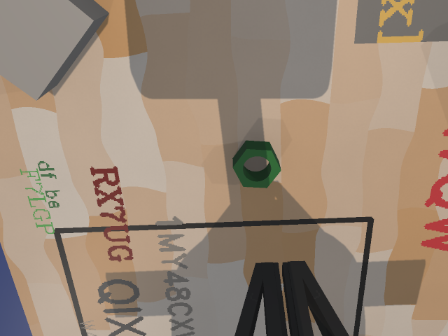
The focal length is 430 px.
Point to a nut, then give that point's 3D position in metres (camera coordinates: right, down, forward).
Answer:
[259,175], at (0.017, 0.004, 0.200)

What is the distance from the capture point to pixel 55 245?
0.740ft

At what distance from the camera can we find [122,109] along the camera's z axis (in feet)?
0.629

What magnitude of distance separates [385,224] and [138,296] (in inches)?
5.53

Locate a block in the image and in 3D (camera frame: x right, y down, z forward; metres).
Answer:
(26, 37), at (-0.071, -0.047, 0.157)

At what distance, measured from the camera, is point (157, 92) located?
0.188m

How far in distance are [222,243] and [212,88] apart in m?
0.083

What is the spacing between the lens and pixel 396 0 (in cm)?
16.9

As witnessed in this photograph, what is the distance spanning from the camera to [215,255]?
0.747 ft

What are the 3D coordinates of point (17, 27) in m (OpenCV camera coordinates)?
(-0.073, -0.050, 0.156)

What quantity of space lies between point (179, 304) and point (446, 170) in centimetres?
15.9

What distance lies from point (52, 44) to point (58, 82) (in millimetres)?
29

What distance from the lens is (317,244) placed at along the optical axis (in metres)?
0.224

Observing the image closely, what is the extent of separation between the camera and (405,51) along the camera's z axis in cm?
17.8

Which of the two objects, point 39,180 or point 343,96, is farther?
point 39,180

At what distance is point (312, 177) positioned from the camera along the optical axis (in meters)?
0.206

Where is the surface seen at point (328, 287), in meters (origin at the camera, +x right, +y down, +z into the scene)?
(0.059, 0.068, 0.237)
